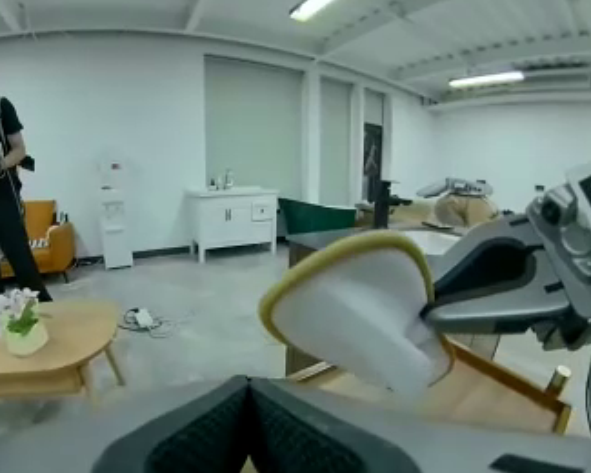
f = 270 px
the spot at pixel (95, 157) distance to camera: 240.6 cm
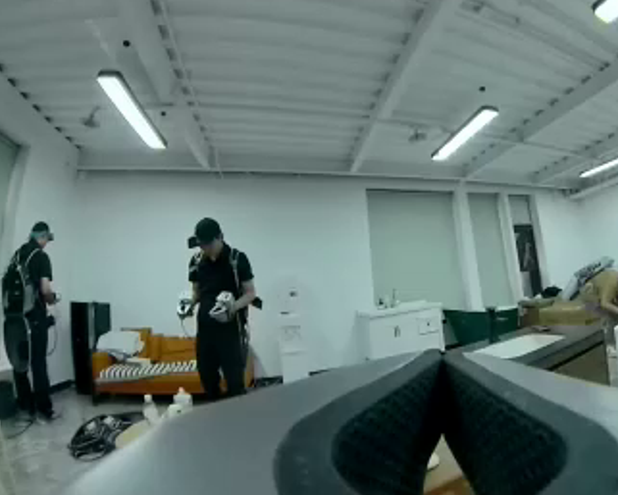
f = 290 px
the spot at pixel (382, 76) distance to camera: 220.3 cm
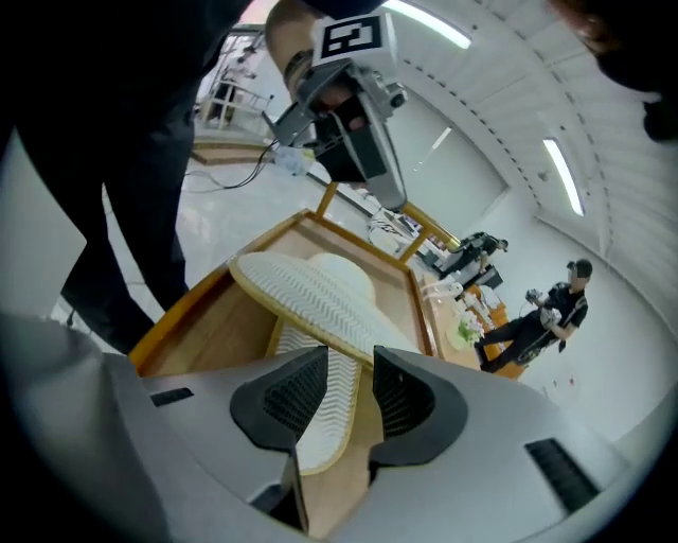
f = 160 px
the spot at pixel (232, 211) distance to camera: 115.8 cm
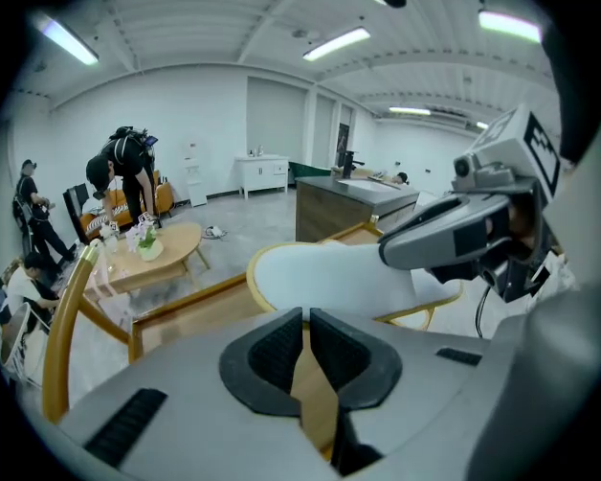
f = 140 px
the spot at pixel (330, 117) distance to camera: 329.2 cm
